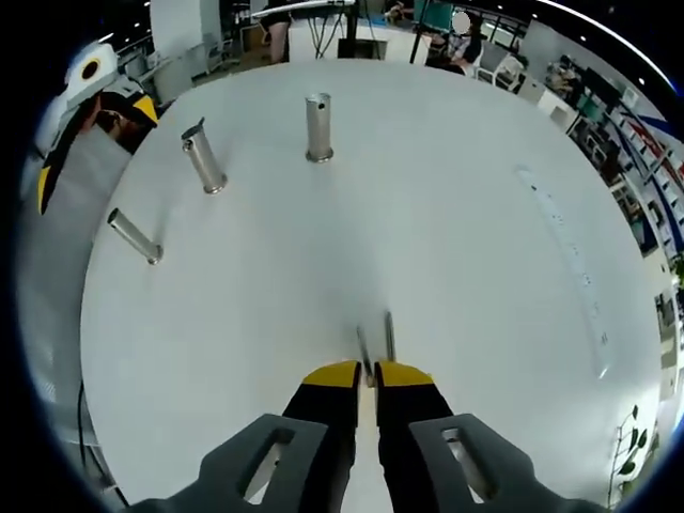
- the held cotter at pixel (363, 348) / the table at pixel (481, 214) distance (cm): 15.8
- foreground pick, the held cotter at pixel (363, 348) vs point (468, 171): held cotter at pixel (363, 348)
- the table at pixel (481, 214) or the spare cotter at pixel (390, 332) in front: spare cotter
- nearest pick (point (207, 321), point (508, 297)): point (207, 321)
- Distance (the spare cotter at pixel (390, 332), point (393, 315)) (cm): 1.1
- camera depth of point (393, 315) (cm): 13.8
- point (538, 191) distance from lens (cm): 22.0
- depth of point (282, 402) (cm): 10.9
